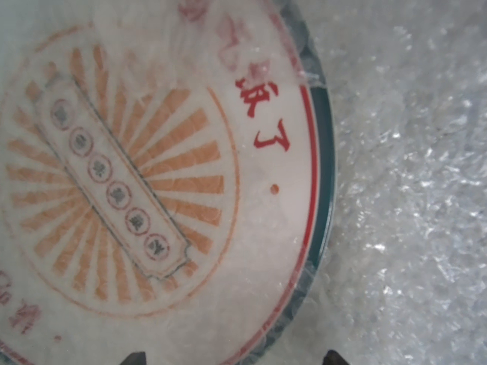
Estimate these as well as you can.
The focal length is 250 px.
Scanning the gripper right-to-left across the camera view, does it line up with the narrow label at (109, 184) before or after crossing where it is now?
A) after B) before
A
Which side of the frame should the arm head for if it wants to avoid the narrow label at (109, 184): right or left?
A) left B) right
B
